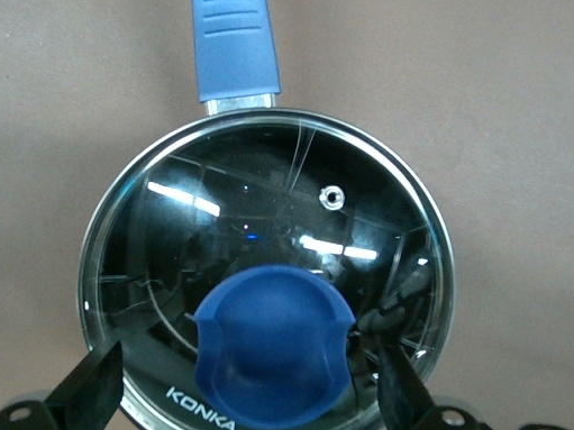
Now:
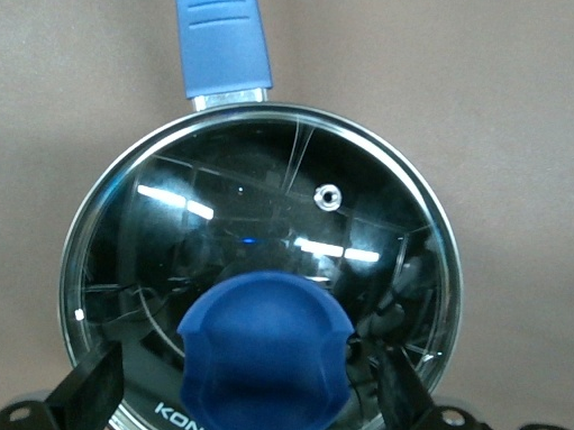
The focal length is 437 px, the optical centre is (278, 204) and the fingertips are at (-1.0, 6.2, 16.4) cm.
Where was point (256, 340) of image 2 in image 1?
[265, 328]
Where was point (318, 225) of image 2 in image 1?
[320, 223]
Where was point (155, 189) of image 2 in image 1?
[169, 187]
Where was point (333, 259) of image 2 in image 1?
[334, 256]
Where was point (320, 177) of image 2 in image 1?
[324, 179]
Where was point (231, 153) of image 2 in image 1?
[239, 153]
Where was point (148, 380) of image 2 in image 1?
[157, 367]
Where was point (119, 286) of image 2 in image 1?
[128, 278]
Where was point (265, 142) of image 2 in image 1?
[272, 144]
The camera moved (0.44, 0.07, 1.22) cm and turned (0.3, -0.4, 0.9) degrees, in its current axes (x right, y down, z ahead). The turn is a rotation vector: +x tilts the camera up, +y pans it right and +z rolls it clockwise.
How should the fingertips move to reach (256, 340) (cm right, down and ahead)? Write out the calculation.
Same point in image 1: (265, 328)
Lens distortion: small
With the camera's turn undone = (265, 328) rotated by (-0.3, 0.4, -0.9) degrees = (270, 331)
Disparity in x = 270 - 256 = 14 px
Pixels from centre = 270 - 278 = -8 px
Depth = (focal length * move right - pixels from centre * move ahead) / disparity = (437 * 0.44 - (-8) * 1.22) / 14 = (192.28 - (-9.76)) / 14 = 202.04 / 14 = 14.4 cm
Right of the camera = (x - centre x) * depth / focal length = (256 - 278) * 14.4 / 437 = -0.7 cm
Down from the camera = (y - centre y) * depth / focal length = (340 - 204) * 14.4 / 437 = 4.5 cm
Offset = (right, down, depth) - fingertips = (-0.7, 4.5, 14.4) - (-1.0, 6.2, 16.4) = (0.3, -1.7, -2.0) cm
Is that point where the fingertips would close? no
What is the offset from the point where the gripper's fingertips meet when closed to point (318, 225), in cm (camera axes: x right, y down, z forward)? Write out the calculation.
Same point in image 1: (320, 223)
Lens distortion: small
With the camera's turn undone = (320, 223) rotated by (-0.3, 0.4, -0.9) degrees = (323, 225)
Disparity in x = 323 - 318 = 5 px, too small to triangulate
Depth ~ 18.5 cm
Right of the camera = (x - centre x) * depth / focal length = (318 - 278) * 18.5 / 437 = 1.7 cm
Down from the camera = (y - centre y) * depth / focal length = (225 - 204) * 18.5 / 437 = 0.9 cm
Offset = (right, down, depth) - fingertips = (1.7, 0.9, 18.5) - (-1.0, 6.2, 16.4) = (2.7, -5.3, 2.1) cm
Is that point where the fingertips would close? no
